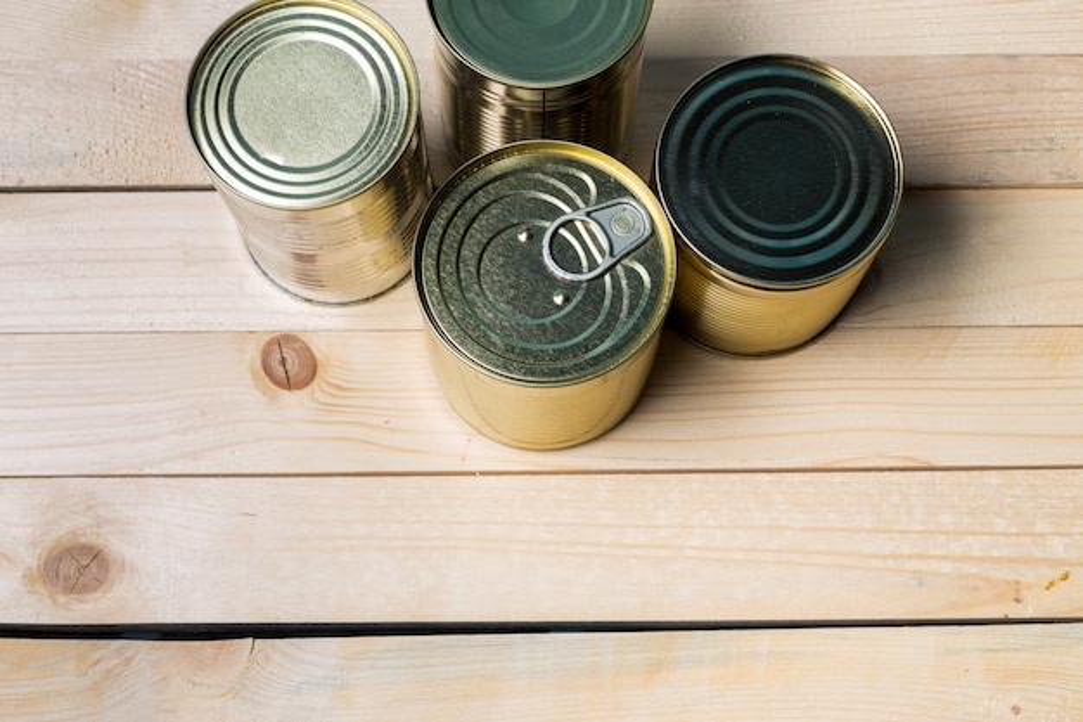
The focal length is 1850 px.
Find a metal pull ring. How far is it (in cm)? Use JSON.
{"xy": [609, 229], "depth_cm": 54.4}
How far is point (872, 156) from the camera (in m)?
0.569
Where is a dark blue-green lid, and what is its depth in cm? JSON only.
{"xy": [779, 170], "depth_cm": 56.7}
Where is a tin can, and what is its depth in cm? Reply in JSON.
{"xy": [545, 290], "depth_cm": 54.6}
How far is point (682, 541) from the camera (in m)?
0.587
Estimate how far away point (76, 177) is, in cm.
61.9
